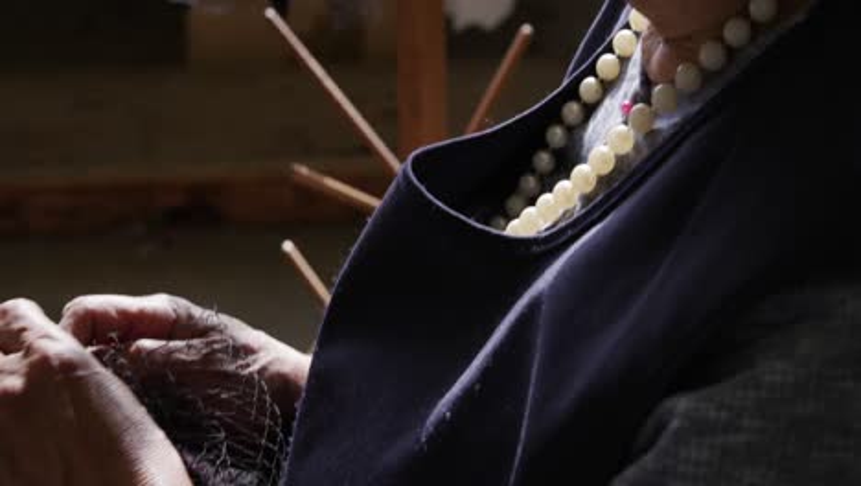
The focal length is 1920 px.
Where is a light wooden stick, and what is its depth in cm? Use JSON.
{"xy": [335, 94], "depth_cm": 119.8}
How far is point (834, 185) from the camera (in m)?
0.75
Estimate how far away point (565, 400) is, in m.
0.77
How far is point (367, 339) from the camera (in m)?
0.86
